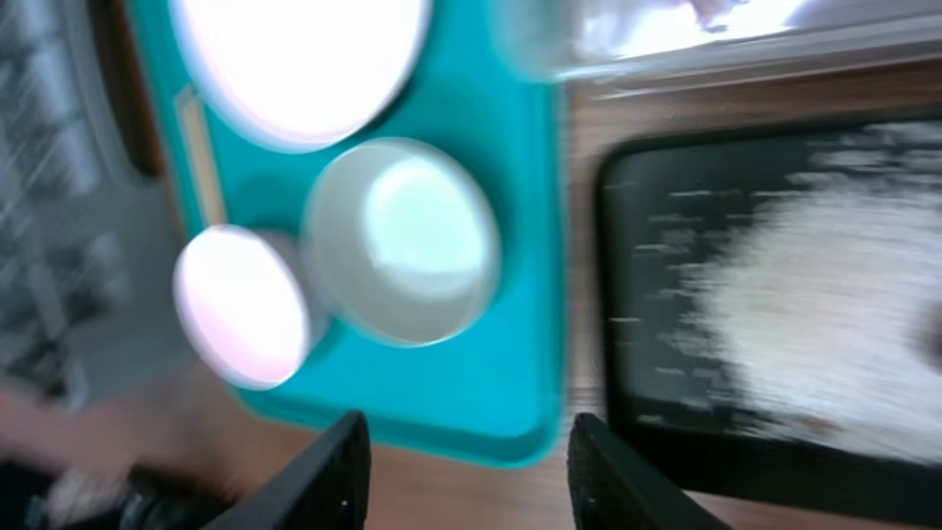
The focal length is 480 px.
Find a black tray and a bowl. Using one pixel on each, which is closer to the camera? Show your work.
Black tray: pixel (674, 417), depth ~ 28.7 cm
Bowl: pixel (401, 237), depth ~ 31.9 cm
Comparison: 28.7 < 31.9
Closer to the camera: black tray
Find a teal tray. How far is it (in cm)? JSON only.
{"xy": [459, 398], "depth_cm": 34.6}
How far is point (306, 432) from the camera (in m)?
0.426
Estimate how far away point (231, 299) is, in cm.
37.9
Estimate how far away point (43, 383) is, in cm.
39.7
